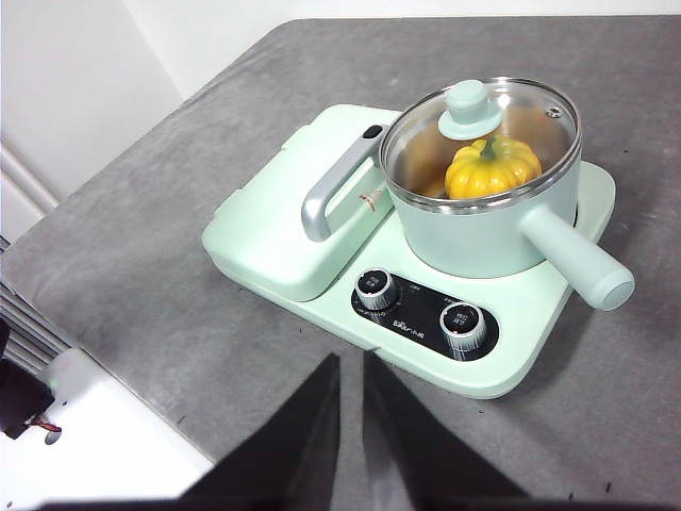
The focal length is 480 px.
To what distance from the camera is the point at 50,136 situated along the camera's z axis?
1364 mm

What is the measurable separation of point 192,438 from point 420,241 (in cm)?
28.1

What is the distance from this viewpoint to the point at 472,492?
0.067 metres

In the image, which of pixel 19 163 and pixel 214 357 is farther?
pixel 19 163

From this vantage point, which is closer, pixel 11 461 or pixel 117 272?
pixel 11 461

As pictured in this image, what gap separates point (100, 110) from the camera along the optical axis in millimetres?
1439

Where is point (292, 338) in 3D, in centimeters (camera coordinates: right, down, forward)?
(-5.8, 8.6, 49.1)

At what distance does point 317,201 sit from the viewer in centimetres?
42.9

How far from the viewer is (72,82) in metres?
1.361

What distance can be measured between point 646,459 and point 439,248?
205mm

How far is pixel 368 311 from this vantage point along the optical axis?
0.410 meters

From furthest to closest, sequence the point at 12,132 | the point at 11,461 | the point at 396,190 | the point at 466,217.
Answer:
1. the point at 12,132
2. the point at 11,461
3. the point at 396,190
4. the point at 466,217

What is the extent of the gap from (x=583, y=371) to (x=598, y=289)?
11.5cm

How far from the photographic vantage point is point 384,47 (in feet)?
2.775

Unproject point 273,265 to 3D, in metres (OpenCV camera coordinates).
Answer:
(-0.069, 0.011, 0.441)

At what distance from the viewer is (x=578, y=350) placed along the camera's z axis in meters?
0.394

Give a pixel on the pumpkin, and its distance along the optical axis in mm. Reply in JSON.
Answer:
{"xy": [493, 167], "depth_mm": 410}

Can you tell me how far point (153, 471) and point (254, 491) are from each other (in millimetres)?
440
